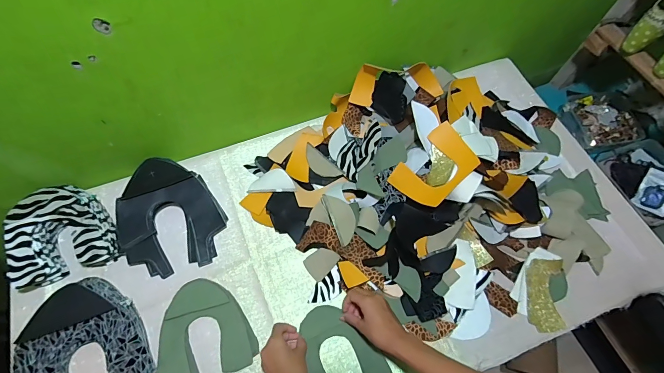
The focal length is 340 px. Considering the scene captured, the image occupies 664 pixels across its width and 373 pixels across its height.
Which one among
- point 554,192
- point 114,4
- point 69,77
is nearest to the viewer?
point 114,4

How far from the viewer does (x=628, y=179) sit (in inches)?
32.31

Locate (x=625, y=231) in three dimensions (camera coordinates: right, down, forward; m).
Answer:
(0.592, 0.091, 0.684)

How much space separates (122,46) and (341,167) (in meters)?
0.436

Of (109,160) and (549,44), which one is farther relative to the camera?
(549,44)

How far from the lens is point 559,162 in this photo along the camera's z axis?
29.75 inches

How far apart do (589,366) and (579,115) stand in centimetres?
95.2

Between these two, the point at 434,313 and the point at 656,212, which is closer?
the point at 434,313

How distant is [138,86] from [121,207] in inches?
9.49

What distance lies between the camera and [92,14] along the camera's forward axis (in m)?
0.428

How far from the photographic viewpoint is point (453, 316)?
0.620 meters

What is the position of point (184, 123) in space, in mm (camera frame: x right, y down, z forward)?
(-287, -124, 651)

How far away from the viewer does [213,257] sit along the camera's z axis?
650 millimetres

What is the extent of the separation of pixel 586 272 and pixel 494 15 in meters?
0.566

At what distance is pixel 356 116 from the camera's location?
2.488 feet

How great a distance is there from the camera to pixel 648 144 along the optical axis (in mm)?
865

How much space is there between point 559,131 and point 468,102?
250 mm

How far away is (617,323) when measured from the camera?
3.438 feet

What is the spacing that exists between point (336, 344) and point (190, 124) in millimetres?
499

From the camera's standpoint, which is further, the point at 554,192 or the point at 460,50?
the point at 460,50

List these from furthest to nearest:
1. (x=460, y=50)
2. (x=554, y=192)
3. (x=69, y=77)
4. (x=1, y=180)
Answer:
(x=460, y=50)
(x=554, y=192)
(x=1, y=180)
(x=69, y=77)

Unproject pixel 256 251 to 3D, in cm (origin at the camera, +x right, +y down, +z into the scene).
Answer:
(-15.0, 13.0, 66.4)

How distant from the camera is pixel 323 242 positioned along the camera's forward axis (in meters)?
0.641
